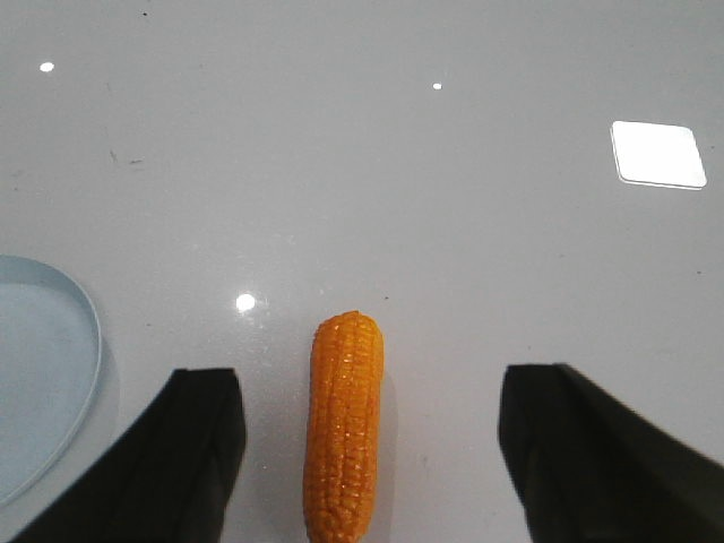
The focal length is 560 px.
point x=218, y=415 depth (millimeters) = 96
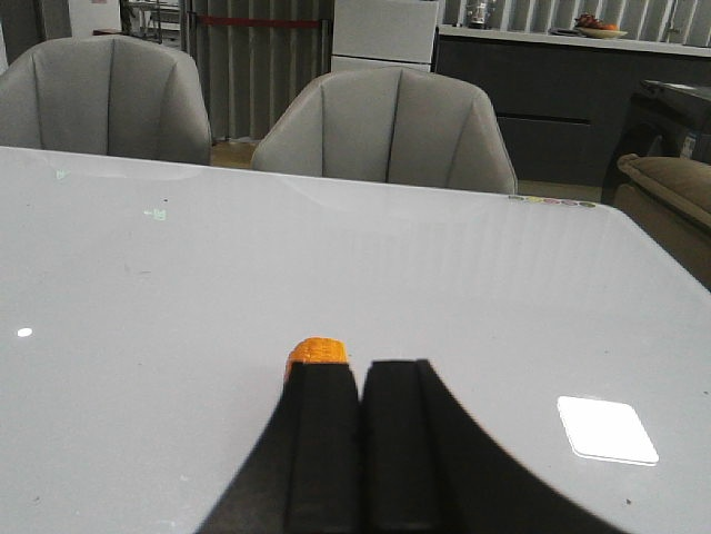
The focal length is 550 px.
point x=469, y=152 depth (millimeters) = 990
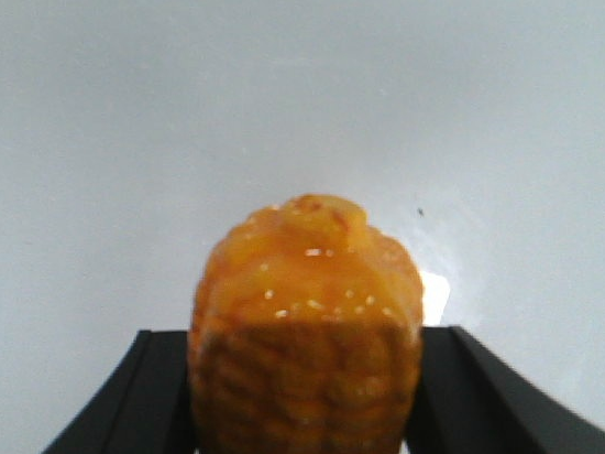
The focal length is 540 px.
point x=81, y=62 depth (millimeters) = 182
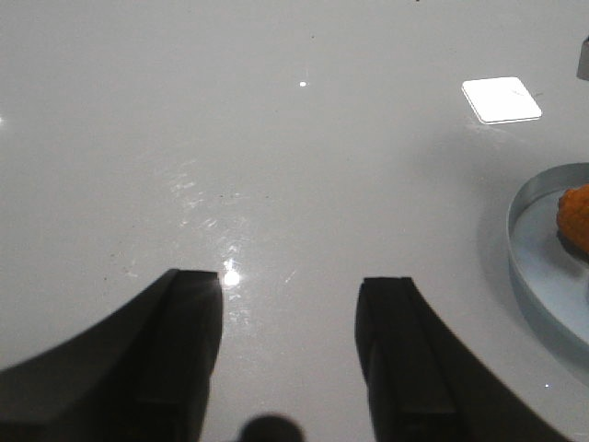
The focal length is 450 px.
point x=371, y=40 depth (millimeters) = 546
